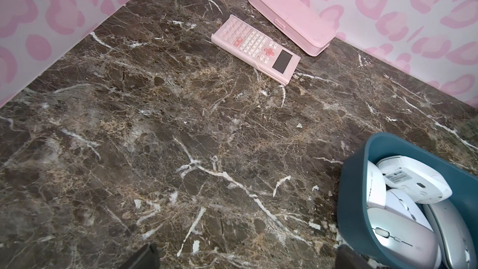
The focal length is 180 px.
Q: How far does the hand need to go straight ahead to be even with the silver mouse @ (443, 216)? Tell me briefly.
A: Close to 14.6 centimeters.
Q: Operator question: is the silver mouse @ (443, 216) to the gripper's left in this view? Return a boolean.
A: false
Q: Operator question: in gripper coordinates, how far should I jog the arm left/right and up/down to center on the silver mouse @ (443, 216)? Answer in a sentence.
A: You'd move 30.6 centimeters to the right and 12.6 centimeters down.
